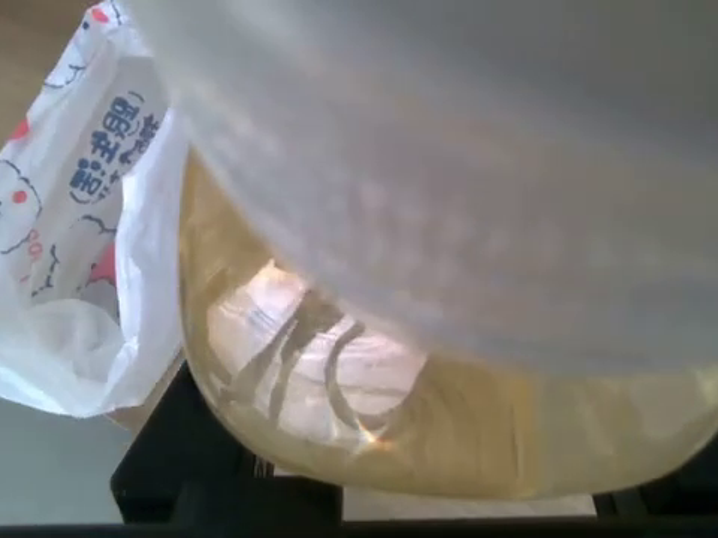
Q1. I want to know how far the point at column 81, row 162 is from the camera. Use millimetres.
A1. Approx. 425 mm.

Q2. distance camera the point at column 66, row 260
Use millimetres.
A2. Approx. 427 mm.

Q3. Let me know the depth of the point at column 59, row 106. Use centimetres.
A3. Approx. 40.1 cm.

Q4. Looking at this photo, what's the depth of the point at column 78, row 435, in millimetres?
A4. Approx. 1190 mm.

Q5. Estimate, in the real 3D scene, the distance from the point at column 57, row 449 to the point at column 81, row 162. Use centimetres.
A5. Approx. 105.3 cm.

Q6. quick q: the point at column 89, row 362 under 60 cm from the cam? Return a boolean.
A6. True

